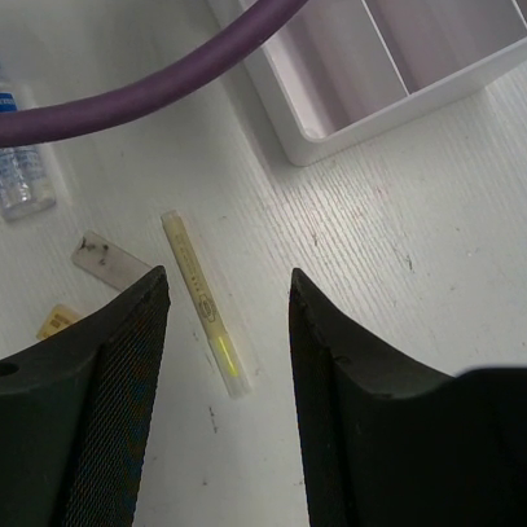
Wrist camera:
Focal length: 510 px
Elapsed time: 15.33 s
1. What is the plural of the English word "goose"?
The plural of "goose" is "geese".
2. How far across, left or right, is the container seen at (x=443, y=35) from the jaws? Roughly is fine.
11 centimetres to the right, more or less.
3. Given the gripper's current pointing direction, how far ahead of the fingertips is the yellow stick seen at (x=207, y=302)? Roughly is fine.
I'd say 7 centimetres.
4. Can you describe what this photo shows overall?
Two dark gripper fingers reach in over a worn white surface, with a thin yellowish stick lying between them. A white divided tray sits at the top right, and a purple tube-like object curves across the upper left. A clear bottle-like item with a blue and white label and a couple of small flat pieces lie on the left.
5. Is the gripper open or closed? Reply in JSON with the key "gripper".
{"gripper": "open"}
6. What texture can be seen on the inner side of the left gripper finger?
It has a fine, ridged or mesh-like texture.
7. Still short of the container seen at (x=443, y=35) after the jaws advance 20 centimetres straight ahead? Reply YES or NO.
NO.
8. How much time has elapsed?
The elapsed time is 15.33 s.
